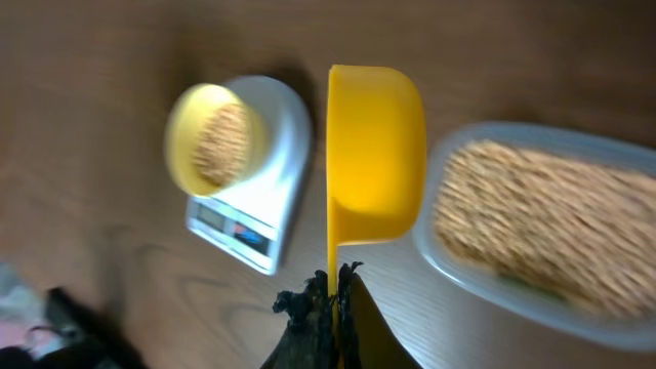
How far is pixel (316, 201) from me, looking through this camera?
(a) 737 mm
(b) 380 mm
(b) 380 mm
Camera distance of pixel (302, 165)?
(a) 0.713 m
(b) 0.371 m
(b) 0.371 m
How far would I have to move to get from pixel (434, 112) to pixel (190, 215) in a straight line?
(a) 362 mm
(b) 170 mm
(a) 362 mm
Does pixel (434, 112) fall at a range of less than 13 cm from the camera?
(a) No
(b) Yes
(a) No
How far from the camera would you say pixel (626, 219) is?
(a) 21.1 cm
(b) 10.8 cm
(a) 21.1 cm
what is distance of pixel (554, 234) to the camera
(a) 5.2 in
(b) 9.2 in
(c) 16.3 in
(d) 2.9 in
(b) 9.2 in
